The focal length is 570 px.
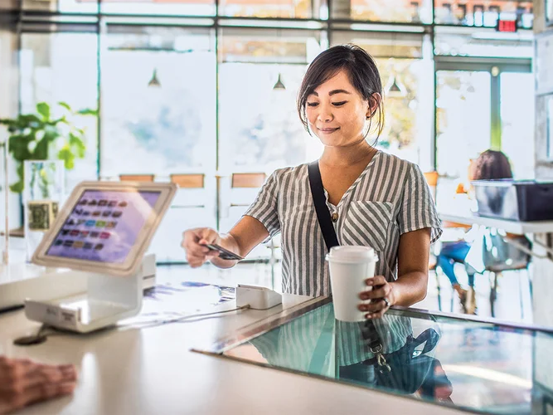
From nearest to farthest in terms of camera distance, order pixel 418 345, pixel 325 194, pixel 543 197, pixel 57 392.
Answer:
pixel 57 392
pixel 418 345
pixel 325 194
pixel 543 197

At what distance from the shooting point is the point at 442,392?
34.9 inches

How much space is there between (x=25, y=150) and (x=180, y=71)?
7.28ft

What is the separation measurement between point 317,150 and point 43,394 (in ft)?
22.1

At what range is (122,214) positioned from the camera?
1.16m

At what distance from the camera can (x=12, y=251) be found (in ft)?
6.55

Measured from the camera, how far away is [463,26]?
748cm

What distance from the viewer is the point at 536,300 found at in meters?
4.20

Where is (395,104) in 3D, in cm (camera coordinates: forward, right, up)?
(736, 153, 133)

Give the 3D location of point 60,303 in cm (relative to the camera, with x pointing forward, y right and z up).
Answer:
(118, -45, -20)

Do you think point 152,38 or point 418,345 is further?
point 152,38

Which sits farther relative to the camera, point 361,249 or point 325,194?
point 325,194

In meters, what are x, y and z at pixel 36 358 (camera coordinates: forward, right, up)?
(1.00, -0.42, -0.27)

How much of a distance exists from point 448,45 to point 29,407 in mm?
7499

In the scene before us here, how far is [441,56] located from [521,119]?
4.38 feet

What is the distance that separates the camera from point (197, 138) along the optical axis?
715cm

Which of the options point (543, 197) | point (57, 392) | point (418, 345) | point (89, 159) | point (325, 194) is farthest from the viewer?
point (89, 159)

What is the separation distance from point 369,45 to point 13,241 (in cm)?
600

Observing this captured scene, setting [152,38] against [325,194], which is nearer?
[325,194]

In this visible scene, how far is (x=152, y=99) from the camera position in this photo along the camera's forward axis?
7.12 meters

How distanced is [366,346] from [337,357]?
0.10 metres

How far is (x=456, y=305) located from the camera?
475 cm

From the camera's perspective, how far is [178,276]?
587 centimetres
